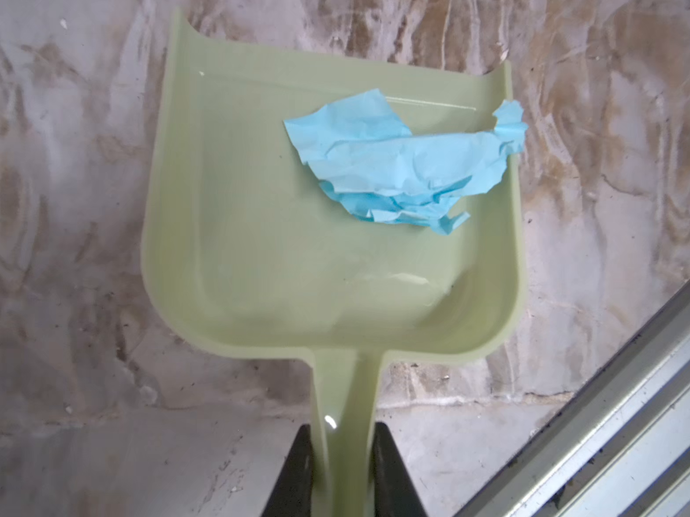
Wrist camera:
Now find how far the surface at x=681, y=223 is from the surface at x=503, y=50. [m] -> 0.110 meters
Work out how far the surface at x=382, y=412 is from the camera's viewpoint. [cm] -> 13.3 centimeters
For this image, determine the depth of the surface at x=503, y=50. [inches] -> 5.4 inches
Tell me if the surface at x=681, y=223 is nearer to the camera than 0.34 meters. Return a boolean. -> True
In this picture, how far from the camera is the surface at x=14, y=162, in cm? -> 12.7 centimeters
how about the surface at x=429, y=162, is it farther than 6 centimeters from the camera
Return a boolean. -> True
